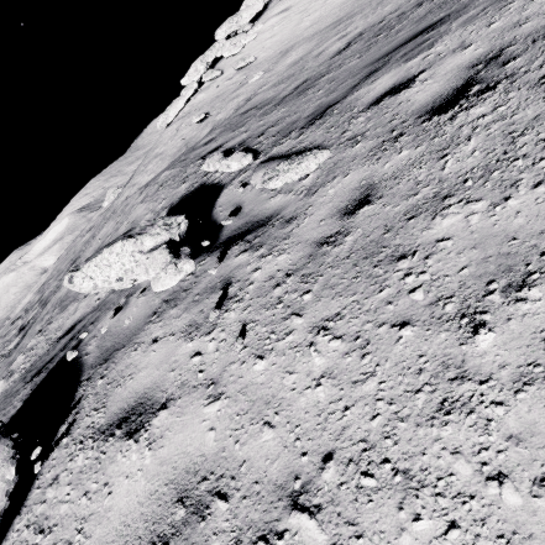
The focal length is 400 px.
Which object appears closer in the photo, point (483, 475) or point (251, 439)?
point (483, 475)

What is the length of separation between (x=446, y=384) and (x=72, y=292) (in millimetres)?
7453

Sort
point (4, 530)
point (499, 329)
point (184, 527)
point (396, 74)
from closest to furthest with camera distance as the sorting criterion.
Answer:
point (499, 329), point (184, 527), point (4, 530), point (396, 74)

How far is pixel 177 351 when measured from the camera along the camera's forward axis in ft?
10.4

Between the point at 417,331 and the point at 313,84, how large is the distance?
21.4 feet

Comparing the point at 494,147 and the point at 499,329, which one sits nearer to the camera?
the point at 499,329

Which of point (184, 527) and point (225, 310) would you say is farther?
point (225, 310)

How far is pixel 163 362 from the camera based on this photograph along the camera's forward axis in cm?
318

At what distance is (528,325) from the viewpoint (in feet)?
5.68

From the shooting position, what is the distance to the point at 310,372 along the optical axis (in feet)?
7.32

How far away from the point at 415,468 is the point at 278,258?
190cm

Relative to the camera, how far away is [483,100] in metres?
3.11

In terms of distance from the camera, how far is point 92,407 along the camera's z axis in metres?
3.35

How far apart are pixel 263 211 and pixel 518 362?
9.31 ft

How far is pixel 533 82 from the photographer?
2.90m

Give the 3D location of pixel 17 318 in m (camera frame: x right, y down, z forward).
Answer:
(-14.70, 2.54, 22.30)

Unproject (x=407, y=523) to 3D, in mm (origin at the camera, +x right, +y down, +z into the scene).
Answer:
(465, 866, 1539)

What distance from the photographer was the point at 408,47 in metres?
5.23

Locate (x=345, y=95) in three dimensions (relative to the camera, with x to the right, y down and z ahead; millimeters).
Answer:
(991, -2443, 5251)

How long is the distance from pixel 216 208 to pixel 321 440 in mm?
3667

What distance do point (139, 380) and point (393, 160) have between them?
275 centimetres

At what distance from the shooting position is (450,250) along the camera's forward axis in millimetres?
2249

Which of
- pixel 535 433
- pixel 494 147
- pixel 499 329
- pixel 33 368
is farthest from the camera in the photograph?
pixel 33 368
